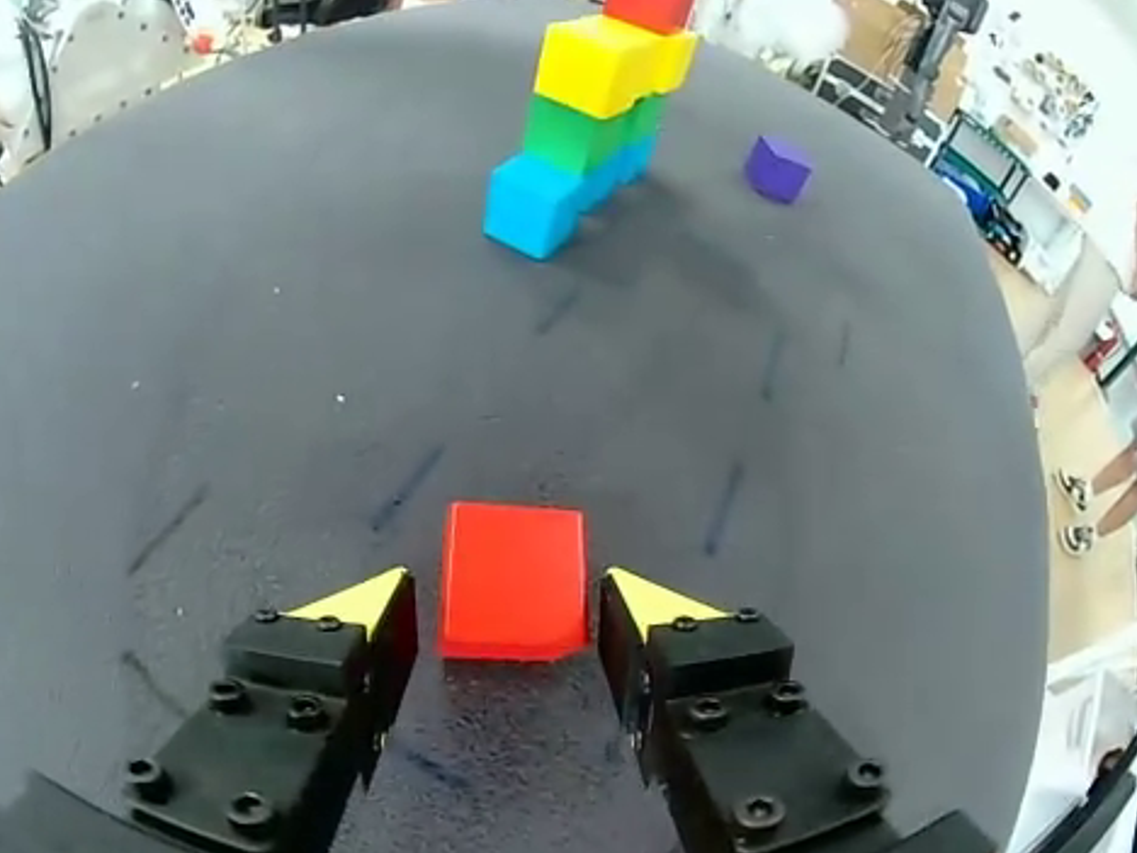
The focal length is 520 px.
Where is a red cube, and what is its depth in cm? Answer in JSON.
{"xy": [513, 577], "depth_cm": 9.8}
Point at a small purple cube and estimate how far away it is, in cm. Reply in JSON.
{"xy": [778, 171], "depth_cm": 27.2}
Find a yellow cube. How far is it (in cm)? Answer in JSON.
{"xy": [598, 61], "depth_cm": 15.2}
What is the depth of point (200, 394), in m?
0.143
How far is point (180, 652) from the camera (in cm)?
9.8
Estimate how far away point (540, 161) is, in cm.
18.9
